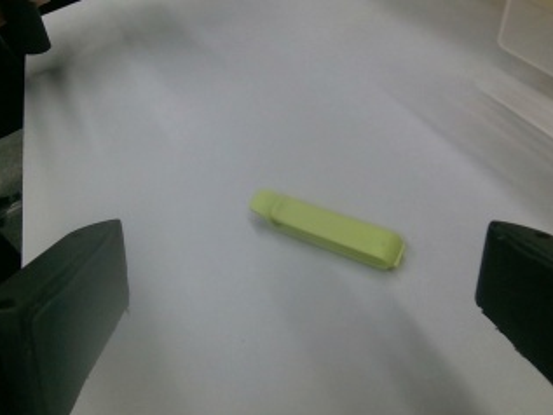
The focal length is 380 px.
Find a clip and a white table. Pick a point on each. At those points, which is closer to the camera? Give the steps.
Clip: pixel (328, 231), depth ≈ 15.7 cm
White table: pixel (185, 114), depth ≈ 24.1 cm
Comparison: 15.7 < 24.1
Answer: clip
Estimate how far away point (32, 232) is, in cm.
20.7
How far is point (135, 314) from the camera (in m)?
0.166
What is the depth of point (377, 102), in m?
0.209
